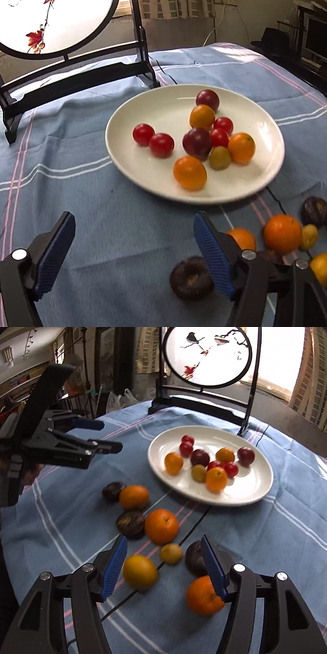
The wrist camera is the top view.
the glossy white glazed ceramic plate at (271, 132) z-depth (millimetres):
239
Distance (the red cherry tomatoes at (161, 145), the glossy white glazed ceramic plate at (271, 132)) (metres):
0.17
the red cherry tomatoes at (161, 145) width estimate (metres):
0.03
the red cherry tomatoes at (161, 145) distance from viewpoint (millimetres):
248
